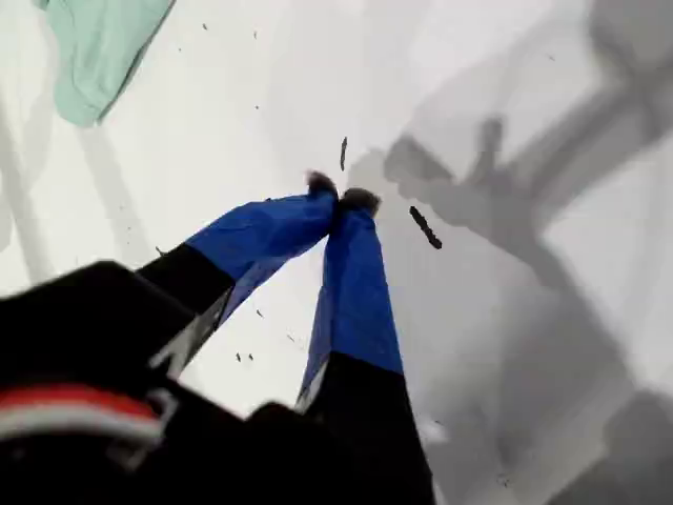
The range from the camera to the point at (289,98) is 196 mm.
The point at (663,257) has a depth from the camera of 129 mm.
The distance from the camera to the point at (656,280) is 131 mm.
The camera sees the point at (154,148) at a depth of 270 mm.
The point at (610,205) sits 134 mm from the camera.
